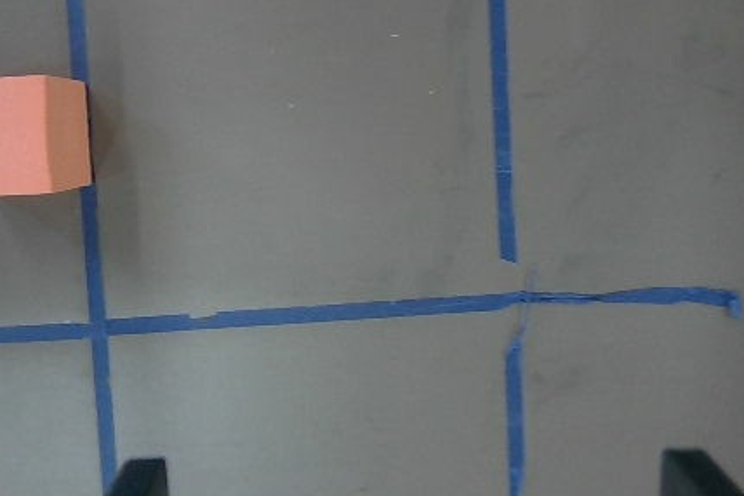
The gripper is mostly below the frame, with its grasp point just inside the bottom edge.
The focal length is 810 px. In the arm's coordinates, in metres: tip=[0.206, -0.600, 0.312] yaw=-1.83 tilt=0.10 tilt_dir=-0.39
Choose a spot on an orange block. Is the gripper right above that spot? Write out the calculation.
Orange block: pixel (7, 134)
Spot straight below the gripper: (368, 277)
Gap right in the picture ≈ -0.183 m
Gap up in the picture ≈ 0.085 m
Picture right, in the arm's axes = (cos(yaw), sin(yaw)) = (cos(-1.83), sin(-1.83)) = (-0.256, -0.967)
Picture up, in the arm's axes = (-sin(yaw), cos(yaw)) = (0.967, -0.256)
Move = gap right × picture right + gap up × picture up = -0.183 × (-0.256, -0.967) + 0.085 × (0.967, -0.256) = (0.129, 0.155) m
Goal = tip + move = (0.206, -0.600) + (0.129, 0.155) = (0.335, -0.445) m
Length of the move = √(0.129² + 0.155²) = 0.202 m
Lined up (within 0.02 m)? 0.202 ≥ 0.02, so no
